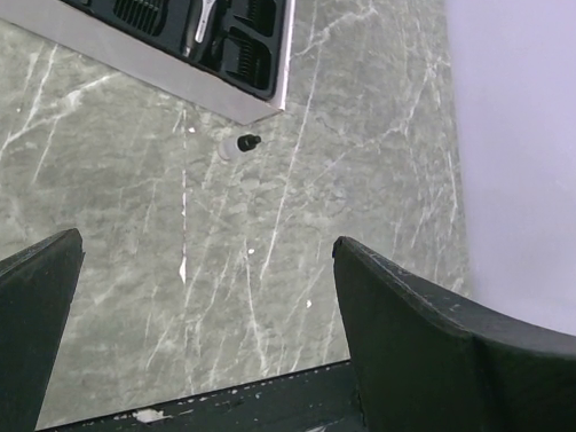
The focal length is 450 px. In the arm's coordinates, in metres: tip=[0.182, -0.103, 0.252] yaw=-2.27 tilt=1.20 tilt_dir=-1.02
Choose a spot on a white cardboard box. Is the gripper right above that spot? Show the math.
White cardboard box: pixel (15, 2)
Where the gripper would land: (12, 261)
Offset right in the picture ≈ -0.028 m
Offset up in the picture ≈ 0.186 m
Picture right, in the arm's axes = (cos(yaw), sin(yaw)) = (cos(-2.27), sin(-2.27)) = (-0.644, -0.765)
Picture up, in the arm's axes = (-sin(yaw), cos(yaw)) = (0.765, -0.644)
Move = offset right × picture right + offset up × picture up = -0.028 × (-0.644, -0.765) + 0.186 × (0.765, -0.644) = (0.160, -0.098) m
Target = tip + move = (0.182, -0.103) + (0.160, -0.098) = (0.342, -0.201) m
Distance to move = √(0.160² + (-0.098)²) = 0.188 m
Lined up (within 0.02 m)? 0.188 ≥ 0.02, so no
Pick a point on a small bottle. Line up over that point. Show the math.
Small bottle: pixel (231, 147)
Where the gripper would land: (12, 261)
Offset right in the picture ≈ 0.190 m
Offset up in the picture ≈ 0.123 m
Picture right, in the arm's axes = (cos(yaw), sin(yaw)) = (cos(-2.27), sin(-2.27)) = (-0.644, -0.765)
Picture up, in the arm's axes = (-sin(yaw), cos(yaw)) = (0.765, -0.644)
Move = offset right × picture right + offset up × picture up = 0.190 × (-0.644, -0.765) + 0.123 × (0.765, -0.644) = (-0.028, -0.225) m
Target = tip + move = (0.182, -0.103) + (-0.028, -0.225) = (0.154, -0.328) m
Distance to move = √((-0.028)² + (-0.225)²) = 0.227 m
Lined up before moving (within 0.02 m)? 0.227 ≥ 0.02, so no
